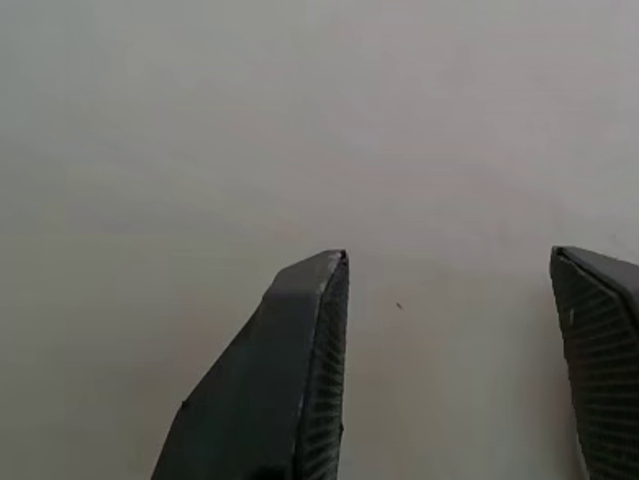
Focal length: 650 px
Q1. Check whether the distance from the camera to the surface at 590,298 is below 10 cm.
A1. yes

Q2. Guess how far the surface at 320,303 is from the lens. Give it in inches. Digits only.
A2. 3.1

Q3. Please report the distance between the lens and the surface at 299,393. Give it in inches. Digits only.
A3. 2.6

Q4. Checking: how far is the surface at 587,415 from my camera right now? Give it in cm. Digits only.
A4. 8.2

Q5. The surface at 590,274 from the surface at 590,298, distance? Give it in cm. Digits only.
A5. 0.4

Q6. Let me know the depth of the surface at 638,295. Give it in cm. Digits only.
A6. 7.2

